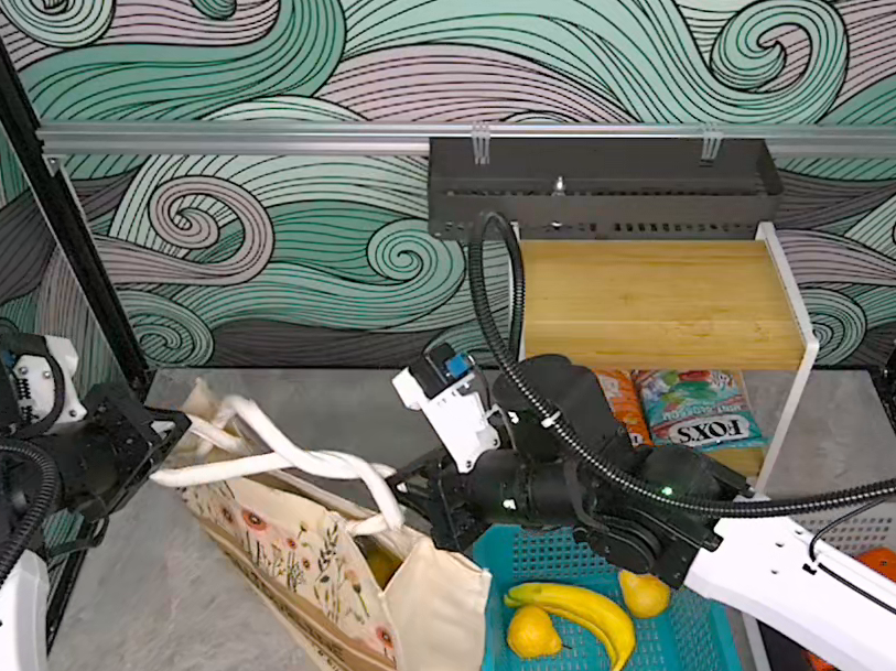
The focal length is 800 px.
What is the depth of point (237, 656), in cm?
93.7
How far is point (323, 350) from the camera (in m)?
1.24
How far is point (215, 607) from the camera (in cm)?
98.9
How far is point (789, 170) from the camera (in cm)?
102.4
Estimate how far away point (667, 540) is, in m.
0.49
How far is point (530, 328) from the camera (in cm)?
81.5
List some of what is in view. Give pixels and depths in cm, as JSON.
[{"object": "small yellow pear", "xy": [531, 630], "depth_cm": 90.9}, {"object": "single yellow banana", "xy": [591, 610], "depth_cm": 91.3}]
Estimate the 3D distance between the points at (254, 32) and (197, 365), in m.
0.54
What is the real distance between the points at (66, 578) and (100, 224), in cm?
47.7
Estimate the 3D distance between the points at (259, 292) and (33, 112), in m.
0.34
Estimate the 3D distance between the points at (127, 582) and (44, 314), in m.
0.36
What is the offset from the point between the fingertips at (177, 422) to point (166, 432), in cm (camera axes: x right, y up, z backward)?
0.4, -0.9, 3.4
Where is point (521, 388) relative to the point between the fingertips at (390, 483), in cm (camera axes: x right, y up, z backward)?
10.3, 7.0, 19.0
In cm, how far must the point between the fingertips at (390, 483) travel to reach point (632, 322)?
31.1
